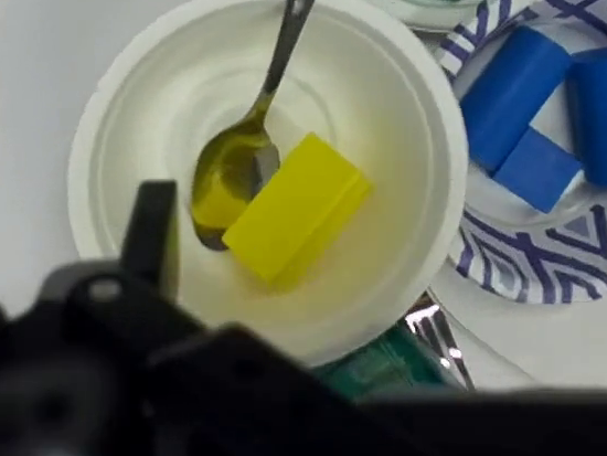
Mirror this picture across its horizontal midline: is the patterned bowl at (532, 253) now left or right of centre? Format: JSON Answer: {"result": "right"}
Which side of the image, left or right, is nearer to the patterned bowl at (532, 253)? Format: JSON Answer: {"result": "right"}
